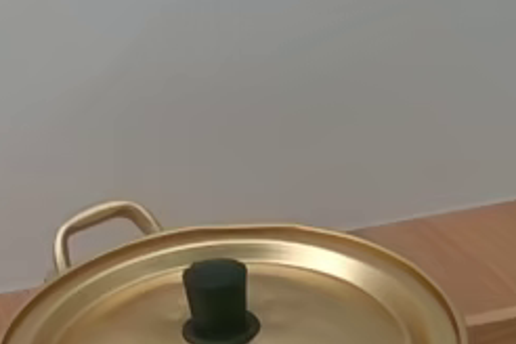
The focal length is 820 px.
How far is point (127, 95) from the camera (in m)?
0.46
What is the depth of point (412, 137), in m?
0.50
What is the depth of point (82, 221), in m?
0.37
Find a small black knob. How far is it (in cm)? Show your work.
Position in the image: (219, 305)
Endpoints: (187, 305), (246, 305)
Span in pixels = 246 − 187 = 59 px
Actual span ≈ 2.0 cm
Distance from the camera = focal length × actual span / span in pixels = 820 × 2.0 / 59 = 27.8 cm
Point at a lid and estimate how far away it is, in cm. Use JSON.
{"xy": [313, 330], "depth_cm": 29.1}
